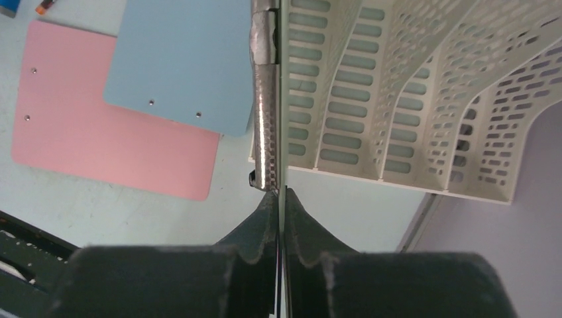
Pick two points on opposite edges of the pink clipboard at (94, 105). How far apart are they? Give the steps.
Real size ≈ 27.7 cm
Opposite edges: (18, 90), (196, 127)
Size in pixels = √((196 - 18)² + (127 - 90)²) = 182 px
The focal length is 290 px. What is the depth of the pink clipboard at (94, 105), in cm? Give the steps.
Distance = focal length · real size / size in pixels = 290 · 27.7 / 182 = 44.1 cm
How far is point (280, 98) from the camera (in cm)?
10.1
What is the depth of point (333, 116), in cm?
42.6
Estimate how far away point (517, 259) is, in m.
0.31
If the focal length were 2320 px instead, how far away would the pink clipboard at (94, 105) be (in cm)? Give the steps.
Distance = focal length · real size / size in pixels = 2320 · 27.7 / 182 = 353.1 cm
